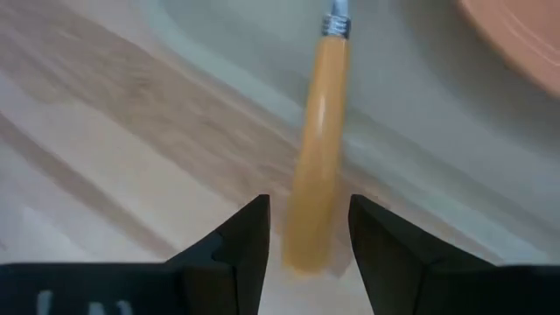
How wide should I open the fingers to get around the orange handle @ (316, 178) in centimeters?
1.5cm
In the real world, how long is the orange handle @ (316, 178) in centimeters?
9.3cm
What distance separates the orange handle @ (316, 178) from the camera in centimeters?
11.0cm
